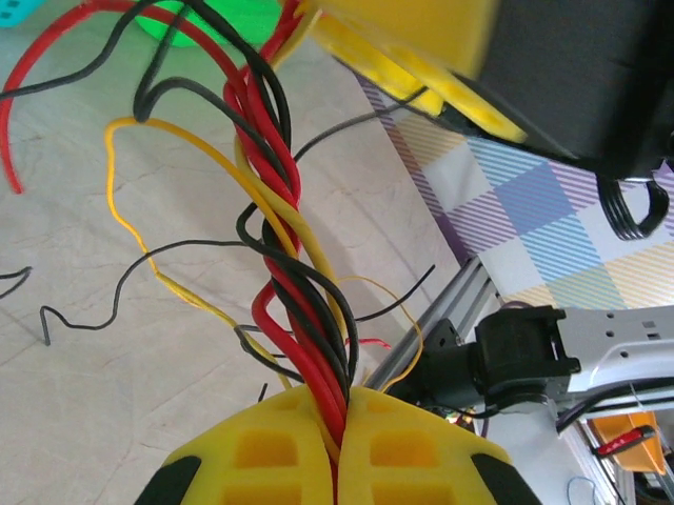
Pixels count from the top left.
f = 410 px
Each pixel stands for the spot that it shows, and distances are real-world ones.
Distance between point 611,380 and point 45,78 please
Roughly 19.1 inches.
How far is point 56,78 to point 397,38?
Straight line: 12.0 inches.
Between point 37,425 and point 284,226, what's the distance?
Somewhere around 8.2 inches.
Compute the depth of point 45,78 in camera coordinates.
Somewhere near 10.9 inches.
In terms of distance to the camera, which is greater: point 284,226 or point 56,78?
Farther: point 56,78
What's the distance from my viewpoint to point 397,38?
Close to 2.8 inches.
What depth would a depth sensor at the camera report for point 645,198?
Roughly 22.0 inches.
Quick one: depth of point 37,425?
Depth: 8.1 inches.
